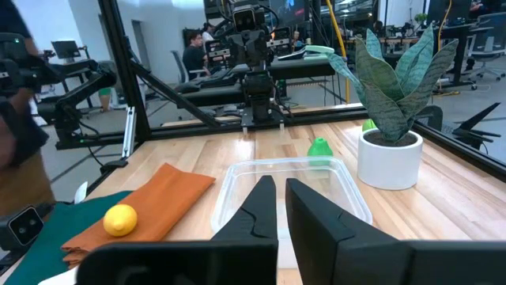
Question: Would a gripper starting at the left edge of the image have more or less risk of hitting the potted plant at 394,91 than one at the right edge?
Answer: less

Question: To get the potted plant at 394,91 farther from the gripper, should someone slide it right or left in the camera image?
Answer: right

